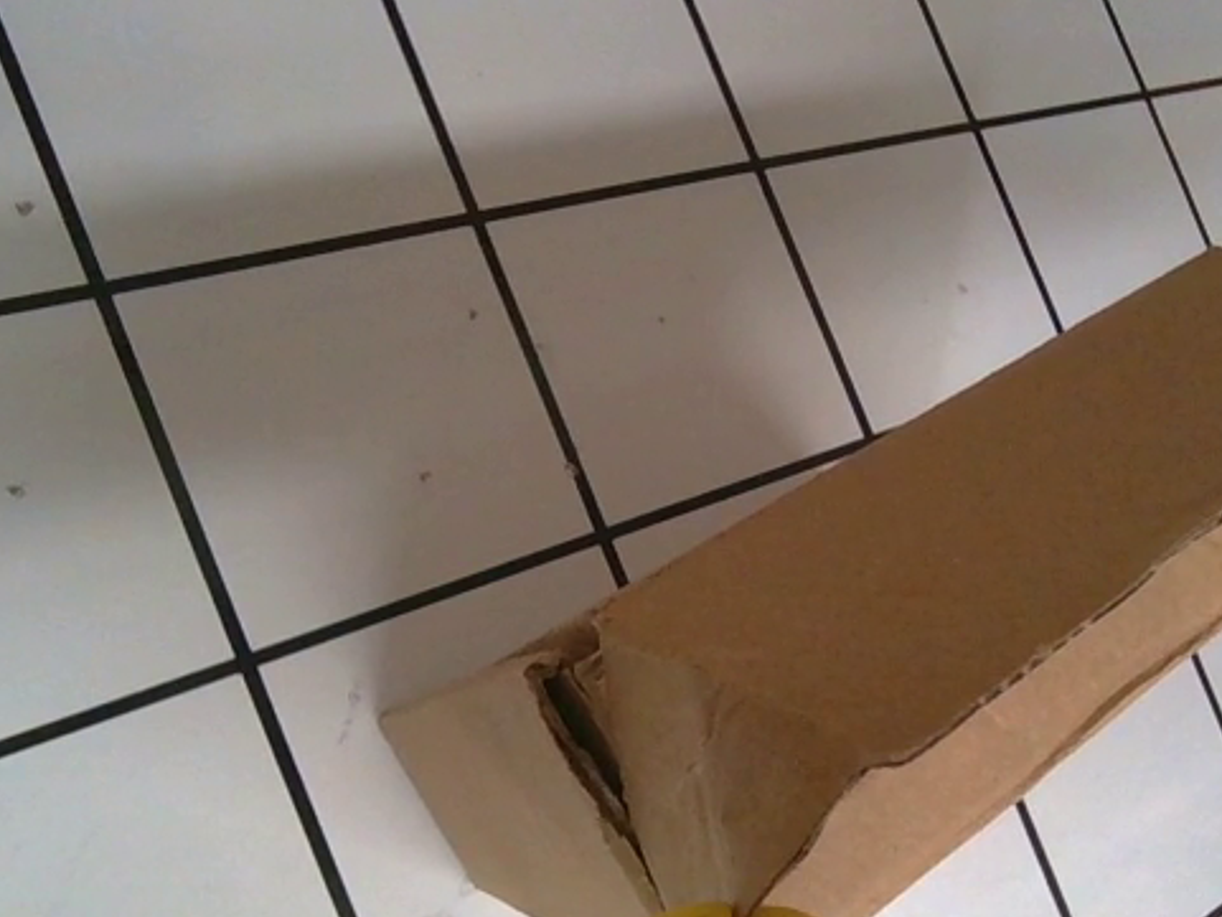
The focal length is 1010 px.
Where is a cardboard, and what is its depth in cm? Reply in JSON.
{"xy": [804, 709], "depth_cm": 9.7}
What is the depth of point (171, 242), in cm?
25.7
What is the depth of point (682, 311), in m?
0.31
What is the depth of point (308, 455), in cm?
26.2
